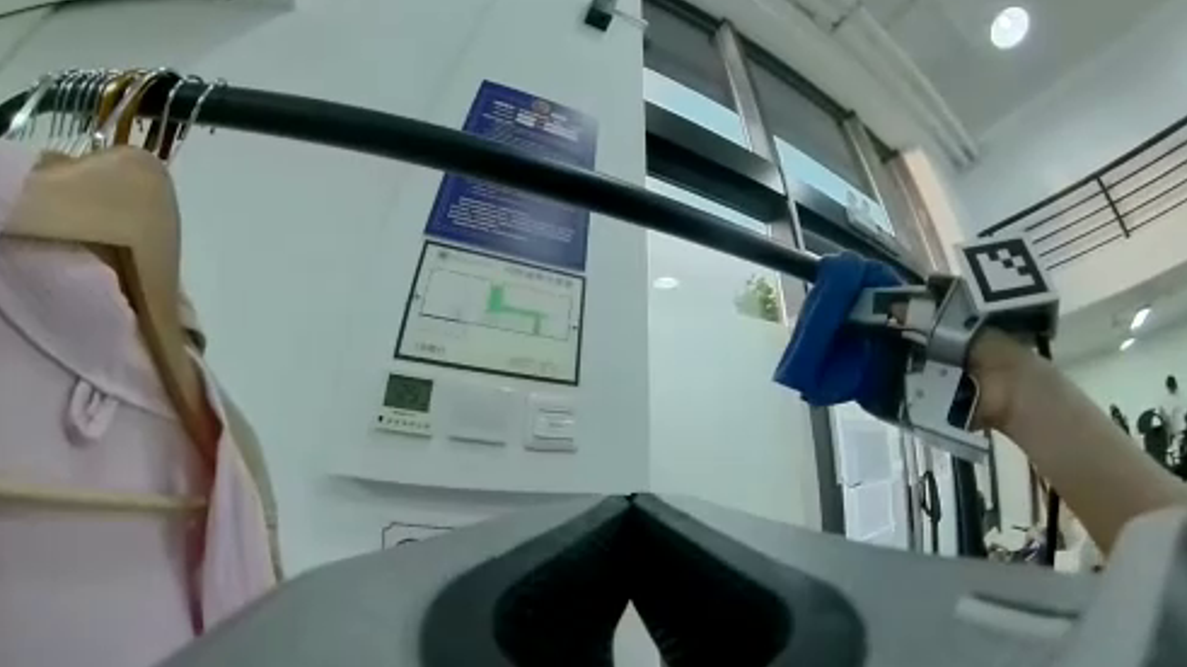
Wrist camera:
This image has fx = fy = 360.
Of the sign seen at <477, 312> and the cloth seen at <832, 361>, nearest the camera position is the cloth.
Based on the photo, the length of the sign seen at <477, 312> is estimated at 288 mm.
